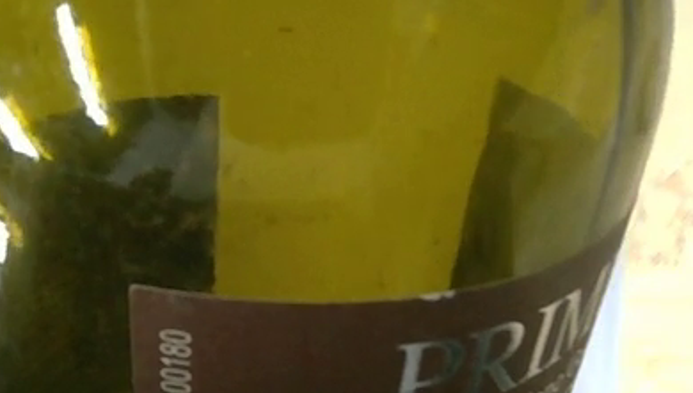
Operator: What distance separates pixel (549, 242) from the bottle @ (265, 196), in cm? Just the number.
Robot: 2.4
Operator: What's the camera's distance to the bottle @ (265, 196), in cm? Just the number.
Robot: 5.5
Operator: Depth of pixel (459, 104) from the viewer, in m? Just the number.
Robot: 0.057
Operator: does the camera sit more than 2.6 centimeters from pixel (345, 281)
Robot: yes
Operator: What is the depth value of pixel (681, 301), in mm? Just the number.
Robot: 572
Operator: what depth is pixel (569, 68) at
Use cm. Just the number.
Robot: 6.2
